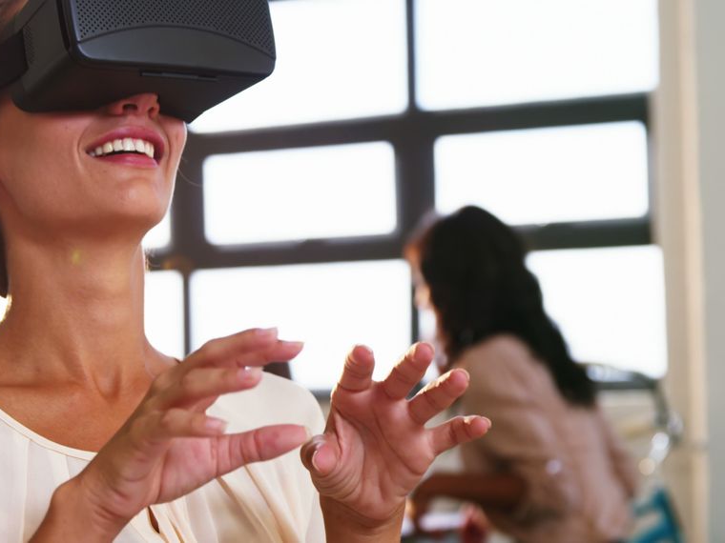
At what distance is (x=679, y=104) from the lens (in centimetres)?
403

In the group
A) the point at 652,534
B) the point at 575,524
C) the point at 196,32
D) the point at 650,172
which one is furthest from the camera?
the point at 650,172

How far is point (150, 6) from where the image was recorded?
3.31ft

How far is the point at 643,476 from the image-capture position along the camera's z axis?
3.77 m

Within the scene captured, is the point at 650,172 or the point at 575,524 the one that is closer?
the point at 575,524

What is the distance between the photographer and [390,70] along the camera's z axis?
435 centimetres

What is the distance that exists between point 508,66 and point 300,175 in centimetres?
89

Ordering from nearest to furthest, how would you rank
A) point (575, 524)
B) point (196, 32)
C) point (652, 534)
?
1. point (196, 32)
2. point (575, 524)
3. point (652, 534)

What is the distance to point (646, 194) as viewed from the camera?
4.14 meters

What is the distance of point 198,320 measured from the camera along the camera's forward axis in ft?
14.6

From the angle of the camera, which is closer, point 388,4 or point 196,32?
point 196,32

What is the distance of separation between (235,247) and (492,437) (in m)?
2.05

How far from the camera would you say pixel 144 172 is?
3.51ft

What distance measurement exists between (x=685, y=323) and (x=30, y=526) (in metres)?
3.33

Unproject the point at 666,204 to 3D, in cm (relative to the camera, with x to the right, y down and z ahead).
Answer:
(107, -24, 405)

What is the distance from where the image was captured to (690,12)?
12.3 ft

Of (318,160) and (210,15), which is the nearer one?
(210,15)

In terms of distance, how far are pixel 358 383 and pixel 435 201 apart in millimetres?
3455

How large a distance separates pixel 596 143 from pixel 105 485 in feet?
11.7

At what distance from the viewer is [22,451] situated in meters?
1.04

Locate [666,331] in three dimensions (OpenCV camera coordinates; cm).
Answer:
(107, 21, 404)

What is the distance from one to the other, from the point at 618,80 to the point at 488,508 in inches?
82.9

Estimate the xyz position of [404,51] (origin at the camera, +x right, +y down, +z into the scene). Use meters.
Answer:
(0.16, -0.84, 4.32)
